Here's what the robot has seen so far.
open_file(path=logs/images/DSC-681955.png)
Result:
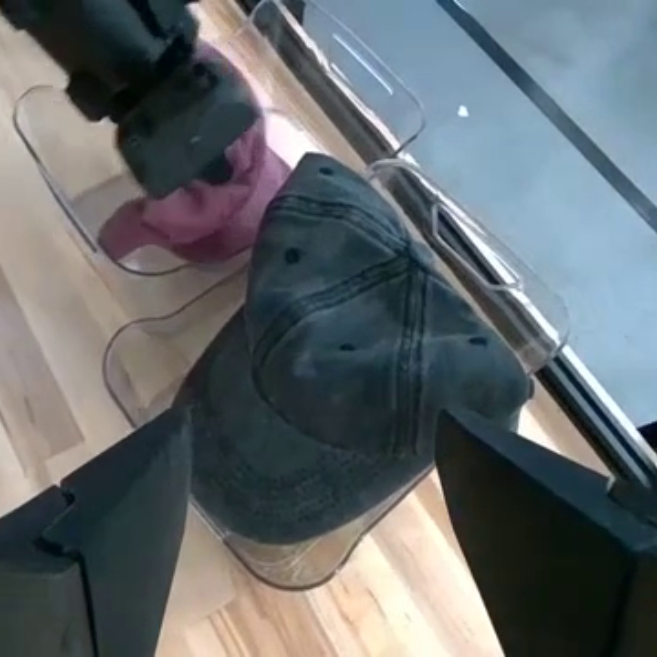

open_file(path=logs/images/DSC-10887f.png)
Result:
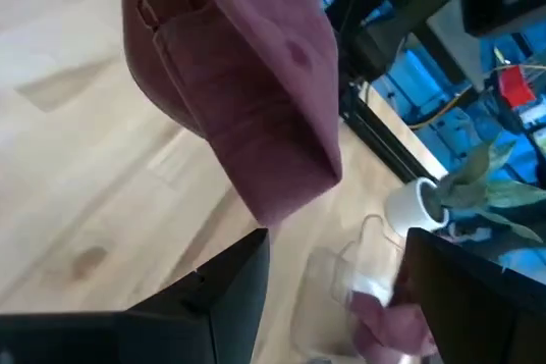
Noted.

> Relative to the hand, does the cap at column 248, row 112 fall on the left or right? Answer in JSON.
{"result": "left"}
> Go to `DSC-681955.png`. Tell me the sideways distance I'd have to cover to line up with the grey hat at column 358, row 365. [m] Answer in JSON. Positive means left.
{"left_m": -0.033}
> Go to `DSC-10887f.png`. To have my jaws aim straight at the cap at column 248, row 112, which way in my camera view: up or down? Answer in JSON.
{"result": "up"}
